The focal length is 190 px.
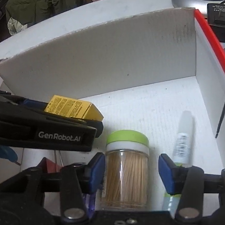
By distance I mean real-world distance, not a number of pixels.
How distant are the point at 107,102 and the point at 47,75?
0.304 feet

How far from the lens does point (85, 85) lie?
0.895 feet

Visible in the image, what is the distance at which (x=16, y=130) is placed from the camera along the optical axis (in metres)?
0.107

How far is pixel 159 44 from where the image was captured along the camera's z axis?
21.6 cm

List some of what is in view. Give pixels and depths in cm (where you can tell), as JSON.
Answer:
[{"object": "black adapter", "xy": [221, 21], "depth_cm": 25.6}, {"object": "glue pen", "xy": [185, 135], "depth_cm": 20.5}, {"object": "clear toothpick jar", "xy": [127, 168]}]

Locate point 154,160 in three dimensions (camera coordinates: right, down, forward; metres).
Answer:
(0.046, 0.053, 0.209)

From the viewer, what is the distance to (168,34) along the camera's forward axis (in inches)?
8.01

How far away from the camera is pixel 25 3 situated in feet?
3.436

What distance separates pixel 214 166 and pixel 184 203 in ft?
0.491

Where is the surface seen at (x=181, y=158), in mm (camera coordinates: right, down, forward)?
(69, 48, 186)

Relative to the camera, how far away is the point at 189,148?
195 mm

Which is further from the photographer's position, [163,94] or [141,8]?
[141,8]

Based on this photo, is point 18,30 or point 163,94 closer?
point 163,94

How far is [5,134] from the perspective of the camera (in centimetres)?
10.3

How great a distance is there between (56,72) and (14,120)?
15.9 cm

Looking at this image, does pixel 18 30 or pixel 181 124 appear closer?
pixel 181 124

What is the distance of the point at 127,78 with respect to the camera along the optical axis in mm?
263

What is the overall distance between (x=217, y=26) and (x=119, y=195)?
0.282 m
